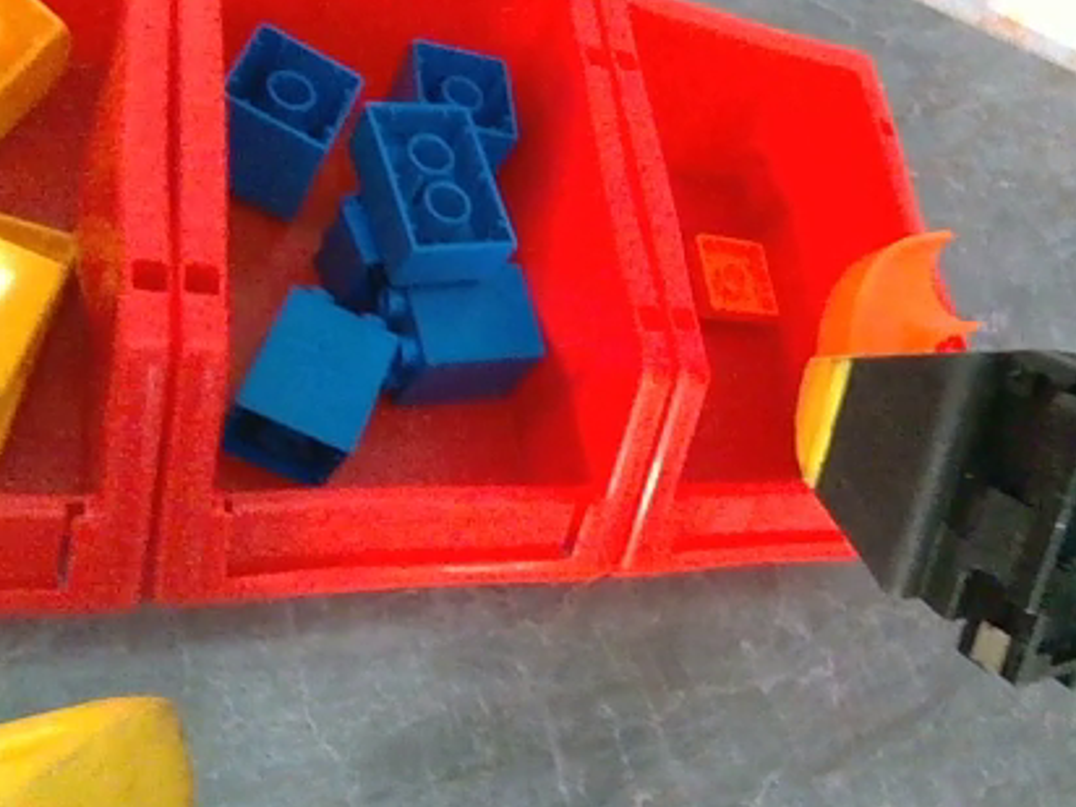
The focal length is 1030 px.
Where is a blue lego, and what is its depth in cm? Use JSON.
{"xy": [437, 74], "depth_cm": 32.6}
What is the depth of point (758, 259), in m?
0.409
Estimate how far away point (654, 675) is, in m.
0.321
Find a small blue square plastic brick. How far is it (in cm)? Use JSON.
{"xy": [293, 95], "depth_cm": 29.5}
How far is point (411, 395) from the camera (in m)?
0.302
